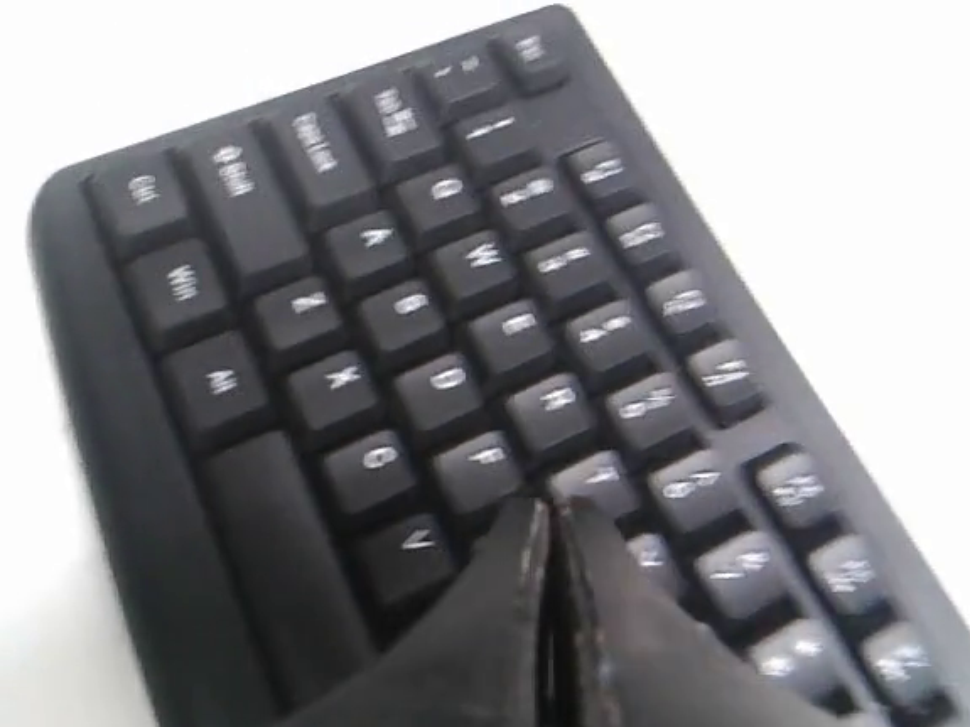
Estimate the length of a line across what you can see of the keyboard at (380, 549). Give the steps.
Physical span ≈ 14.6 cm
Edge pixels: (131, 633), (819, 403)
Apparent span = sqrt((819 - 131)^2 + (633 - 403)^2) = 725 px
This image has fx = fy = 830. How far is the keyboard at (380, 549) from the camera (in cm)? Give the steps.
Depth = focal length * physical span / apparent span = 830 * 14.6 / 725 = 16.7 cm
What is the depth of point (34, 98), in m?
0.205
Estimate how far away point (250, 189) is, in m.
0.183
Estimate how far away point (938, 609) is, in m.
0.169
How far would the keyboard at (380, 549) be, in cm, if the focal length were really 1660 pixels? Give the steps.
Depth = focal length * physical span / apparent span = 1660 * 14.6 / 725 = 33.4 cm
